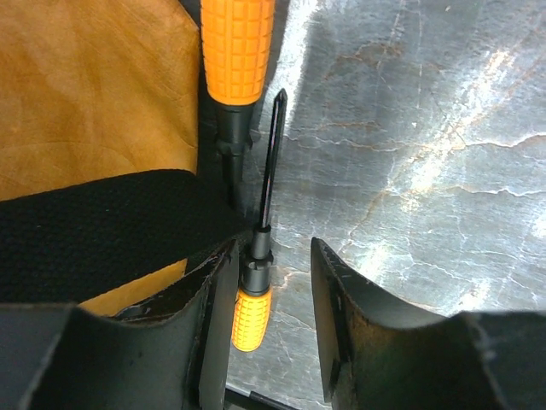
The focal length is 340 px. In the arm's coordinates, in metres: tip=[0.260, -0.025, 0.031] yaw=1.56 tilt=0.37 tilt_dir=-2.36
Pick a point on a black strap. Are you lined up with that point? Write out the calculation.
Black strap: at (74, 243)
Where the gripper would land: (286, 220)
Error right in the image ≈ -0.041 m
Error up in the image ≈ 0.040 m (as if seen from straight overhead; perspective puts the point's pixel below the landing spot)
Image right, in the arm's axes = (cos(yaw), sin(yaw)) = (cos(1.56), sin(1.56)) = (0.011, 1.000)
Image up, in the arm's axes = (-sin(yaw), cos(yaw)) = (-1.000, 0.011)
Move = error right × image right + error up × image up = -0.041 × (0.011, 1.000) + 0.040 × (-1.000, 0.011) = (-0.040, -0.041) m
Target = tip + move = (0.260, -0.025) + (-0.040, -0.041) = (0.220, -0.066) m
Length of the move = √((-0.040)² + (-0.041)²) = 0.057 m
Lined up (within 0.02 m)? 0.057 ≥ 0.02, so no
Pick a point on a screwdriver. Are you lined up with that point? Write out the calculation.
Screwdriver: at (252, 307)
Where the gripper would land: (286, 220)
Error right in the image ≈ -0.013 m
Error up in the image ≈ -0.050 m
Image right, in the arm's axes = (cos(yaw), sin(yaw)) = (cos(1.56), sin(1.56)) = (0.011, 1.000)
Image up, in the arm's axes = (-sin(yaw), cos(yaw)) = (-1.000, 0.011)
Move = error right × image right + error up × image up = -0.013 × (0.011, 1.000) + (-0.050) × (-1.000, 0.011) = (0.050, -0.014) m
Target = tip + move = (0.260, -0.025) + (0.050, -0.014) = (0.310, -0.039) m
Length of the move = √(0.050² + (-0.014)²) = 0.052 m
Lined up (within 0.02 m)? 0.052 ≥ 0.02, so no
